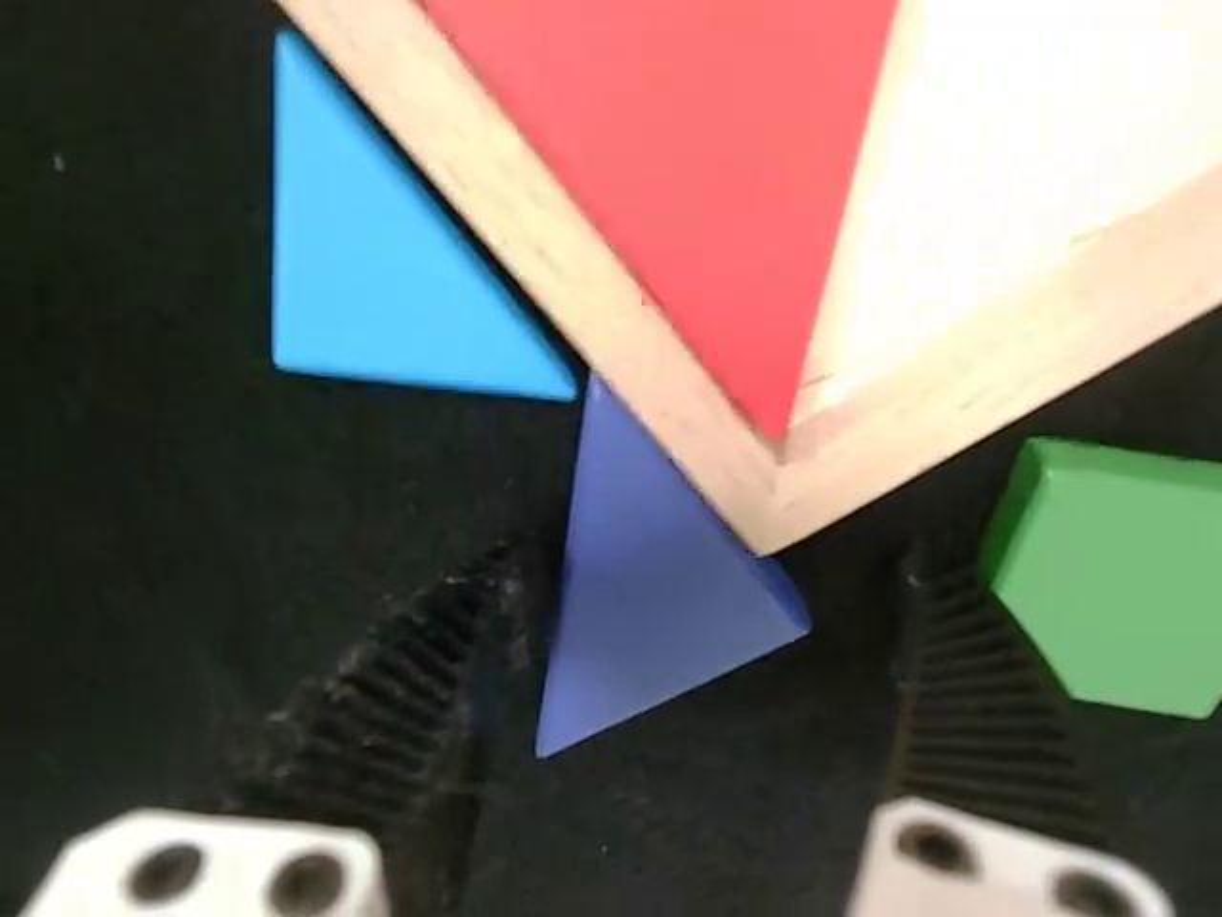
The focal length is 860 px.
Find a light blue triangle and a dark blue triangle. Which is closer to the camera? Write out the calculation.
Light blue triangle: pixel (379, 268), depth: about 9.8 cm
Dark blue triangle: pixel (648, 608), depth: about 12.1 cm
Comparison: 9.8 < 12.1
Closer to the camera: light blue triangle
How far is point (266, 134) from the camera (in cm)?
9.9
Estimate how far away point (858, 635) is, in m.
0.130
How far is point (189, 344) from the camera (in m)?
0.113
